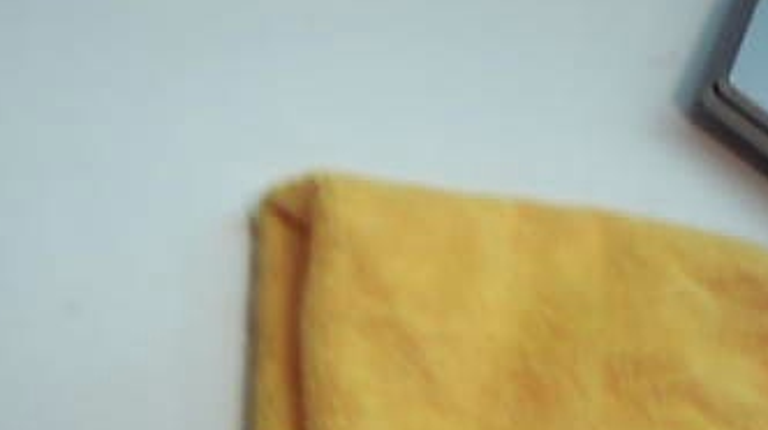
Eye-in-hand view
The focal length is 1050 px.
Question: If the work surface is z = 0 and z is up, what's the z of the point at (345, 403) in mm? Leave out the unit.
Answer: 20

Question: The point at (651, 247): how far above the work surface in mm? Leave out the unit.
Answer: 22

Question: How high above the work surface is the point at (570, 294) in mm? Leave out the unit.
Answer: 18

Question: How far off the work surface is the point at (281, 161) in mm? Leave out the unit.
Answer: 0

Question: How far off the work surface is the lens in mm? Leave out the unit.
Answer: 220

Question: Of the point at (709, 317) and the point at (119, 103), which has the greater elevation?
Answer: point at (709, 317)

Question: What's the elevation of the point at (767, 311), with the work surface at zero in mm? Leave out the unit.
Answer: 23

